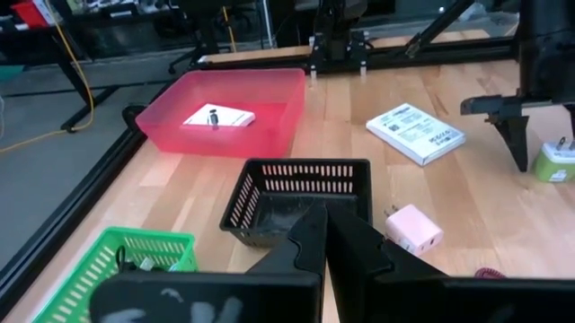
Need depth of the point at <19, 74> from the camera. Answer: 376.2 cm, roughly.
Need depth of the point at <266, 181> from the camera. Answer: 38.5 cm, roughly.
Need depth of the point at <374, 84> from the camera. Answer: 58.5 cm, roughly.
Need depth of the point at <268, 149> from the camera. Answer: 43.9 cm, roughly.
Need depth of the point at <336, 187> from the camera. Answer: 37.0 cm, roughly.
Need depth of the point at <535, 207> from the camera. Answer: 32.5 cm, roughly.
